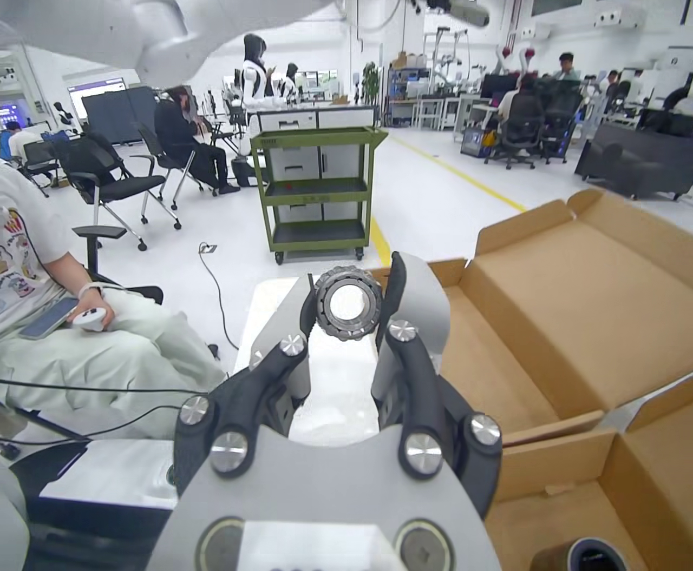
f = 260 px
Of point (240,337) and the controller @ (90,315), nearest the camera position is the controller @ (90,315).
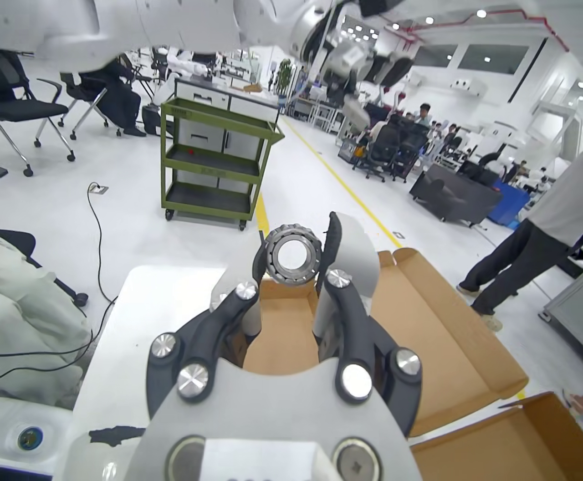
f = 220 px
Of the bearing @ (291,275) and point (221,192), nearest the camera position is the bearing @ (291,275).
